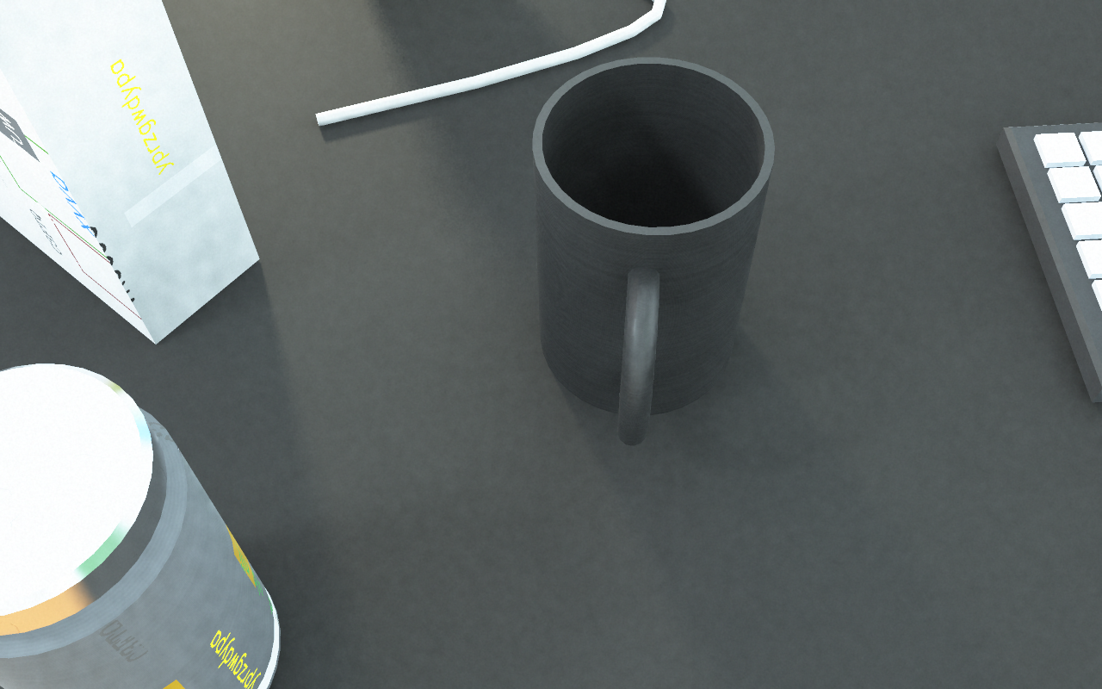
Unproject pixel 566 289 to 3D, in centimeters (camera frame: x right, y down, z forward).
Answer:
(0.5, -1.8, 36.9)

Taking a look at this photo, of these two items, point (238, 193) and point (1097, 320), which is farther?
point (238, 193)

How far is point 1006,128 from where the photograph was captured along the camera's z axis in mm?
475

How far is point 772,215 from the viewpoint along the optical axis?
467 mm

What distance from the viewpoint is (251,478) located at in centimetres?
40.3

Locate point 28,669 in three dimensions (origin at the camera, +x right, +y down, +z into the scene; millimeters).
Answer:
(-122, 76, 261)

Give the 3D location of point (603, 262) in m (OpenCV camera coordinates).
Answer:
(0.016, -0.025, 0.343)

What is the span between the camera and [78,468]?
258mm

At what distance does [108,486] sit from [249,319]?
0.192m

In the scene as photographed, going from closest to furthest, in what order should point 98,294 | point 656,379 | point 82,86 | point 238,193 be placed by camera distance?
point 82,86 → point 656,379 → point 98,294 → point 238,193

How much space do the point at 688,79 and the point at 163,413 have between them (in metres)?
0.227

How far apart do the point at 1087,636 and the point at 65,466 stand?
316mm

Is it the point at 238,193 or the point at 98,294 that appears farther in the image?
the point at 238,193

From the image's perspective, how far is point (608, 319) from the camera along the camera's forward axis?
36.7 cm

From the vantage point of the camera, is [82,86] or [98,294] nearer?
[82,86]

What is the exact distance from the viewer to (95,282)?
1.413ft

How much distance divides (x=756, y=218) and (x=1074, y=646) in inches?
6.90

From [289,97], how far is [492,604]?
0.260 meters

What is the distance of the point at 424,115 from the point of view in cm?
50.2

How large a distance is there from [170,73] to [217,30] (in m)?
0.182

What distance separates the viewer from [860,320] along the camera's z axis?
0.437 m

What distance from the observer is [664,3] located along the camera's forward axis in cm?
53.5

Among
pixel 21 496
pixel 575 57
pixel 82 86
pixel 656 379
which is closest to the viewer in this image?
pixel 21 496
